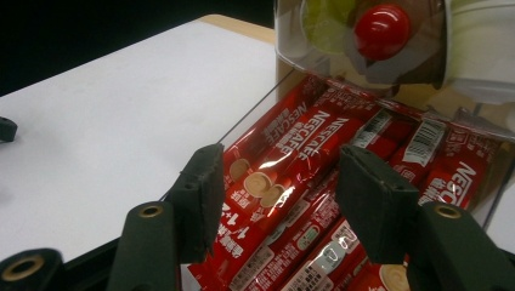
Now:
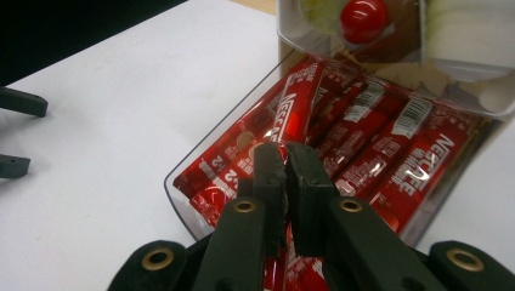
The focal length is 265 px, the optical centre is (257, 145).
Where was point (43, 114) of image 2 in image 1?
[11, 138]
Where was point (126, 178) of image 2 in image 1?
[102, 212]
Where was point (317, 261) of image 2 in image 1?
out of view
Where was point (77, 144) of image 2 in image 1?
[47, 172]
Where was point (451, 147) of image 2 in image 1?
[473, 176]
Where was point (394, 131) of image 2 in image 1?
[405, 158]
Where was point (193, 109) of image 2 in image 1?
[180, 134]
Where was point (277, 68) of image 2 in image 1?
[274, 90]
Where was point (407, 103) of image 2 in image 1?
[418, 128]
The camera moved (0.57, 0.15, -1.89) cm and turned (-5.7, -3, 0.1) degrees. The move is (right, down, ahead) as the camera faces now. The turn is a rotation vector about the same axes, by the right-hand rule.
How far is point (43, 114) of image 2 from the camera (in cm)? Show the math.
Same point in image 1: (11, 138)
Lens distortion: small
Corrected for the turn = (11, 138) rotated by (5.7, 3, -0.1) degrees = (34, 113)
Disparity in x = 34 - 43 = -9 px, too small to triangulate
Depth by eye ≈ 29.7 cm
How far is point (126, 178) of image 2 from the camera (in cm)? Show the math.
Same point in image 1: (102, 212)
Lens distortion: small
Corrected for the turn = (102, 212) rotated by (5.7, 3, -0.1) degrees = (123, 183)
Disparity in y = 183 - 178 = 5 px, too small to triangulate
Depth by eye ≈ 23.4 cm
